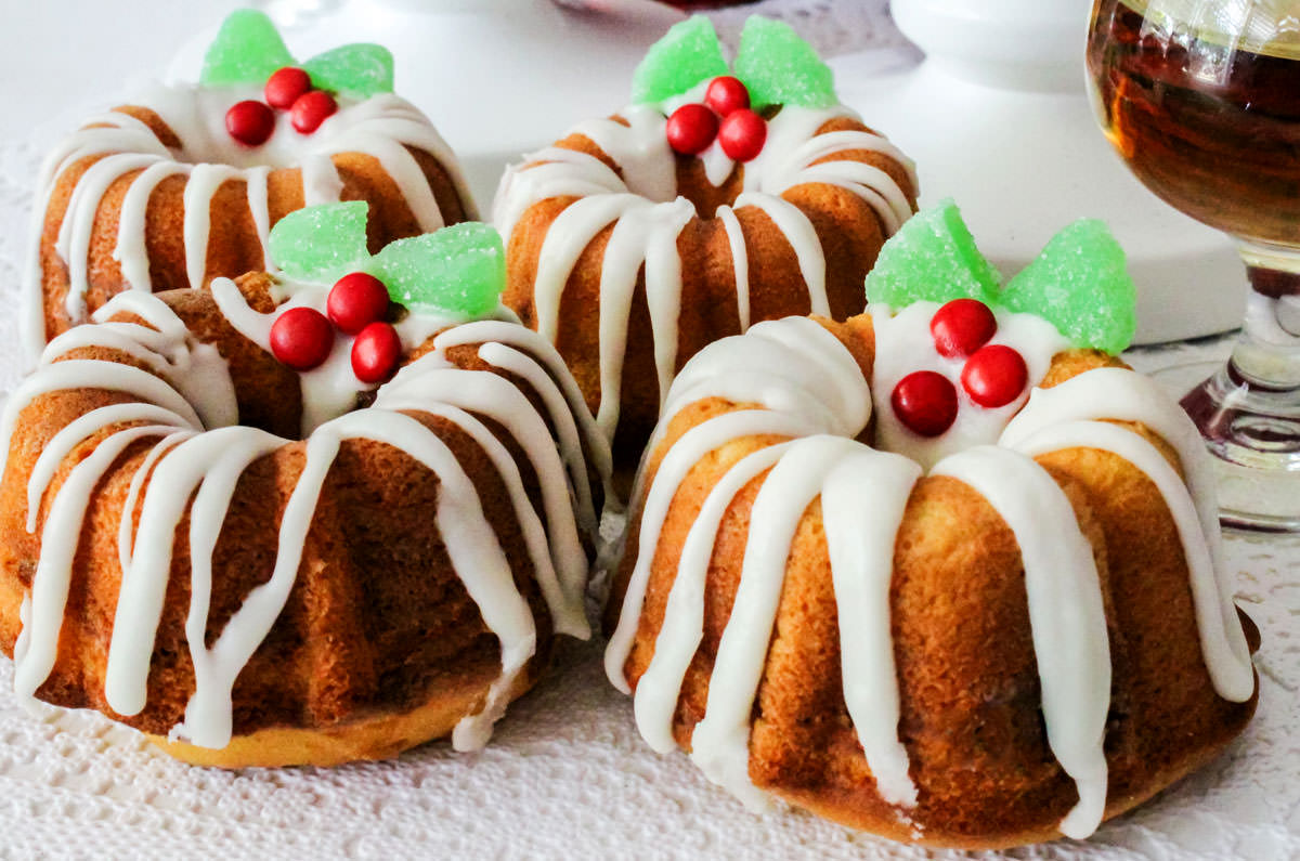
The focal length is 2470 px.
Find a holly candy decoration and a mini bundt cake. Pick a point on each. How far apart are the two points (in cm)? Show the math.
Holly candy decoration: at (1040, 289), depth ≈ 40.6 cm
Mini bundt cake: at (934, 574), depth ≈ 36.5 cm
Difference across the image ≈ 5.0 cm
Depth difference = 40.6 − 36.5 = 4.1 cm
Total distance = √(difference across the image² + depth difference²) = √(5.0² + 4.1²) = 6.5 cm
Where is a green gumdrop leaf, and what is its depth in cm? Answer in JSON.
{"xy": [1079, 288], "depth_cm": 40.1}
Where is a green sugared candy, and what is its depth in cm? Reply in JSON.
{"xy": [444, 270], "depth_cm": 41.3}
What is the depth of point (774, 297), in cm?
45.4
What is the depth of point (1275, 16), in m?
0.412
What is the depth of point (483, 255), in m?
0.414
